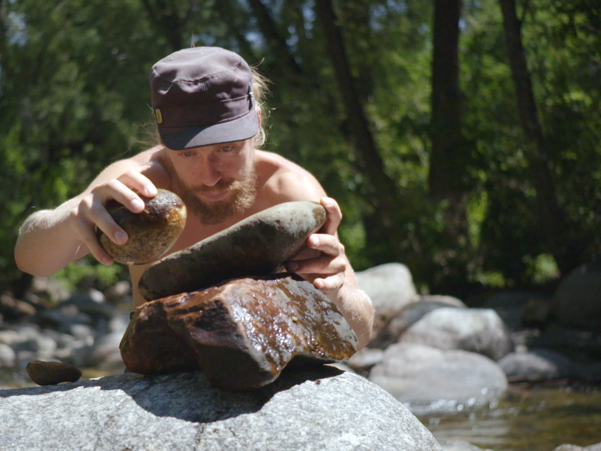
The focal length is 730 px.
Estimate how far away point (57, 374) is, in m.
2.984
